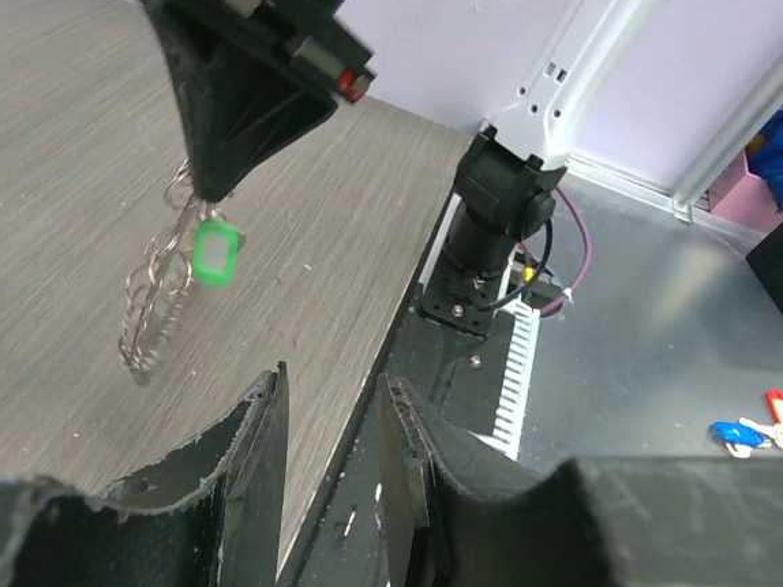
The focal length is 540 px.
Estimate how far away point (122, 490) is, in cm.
6.9
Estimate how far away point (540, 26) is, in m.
0.652
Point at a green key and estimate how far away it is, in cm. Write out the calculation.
Pixel: (216, 251)
Edges: (193, 247), (235, 259)
Apparent size = sqrt((235 - 193)**2 + (259 - 247)**2) = 44 px
True size ~ 2.2 cm
Distance = focal length * true size / apparent size = 540 * 2.2 / 44 = 27.0 cm
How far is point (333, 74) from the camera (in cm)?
20.1
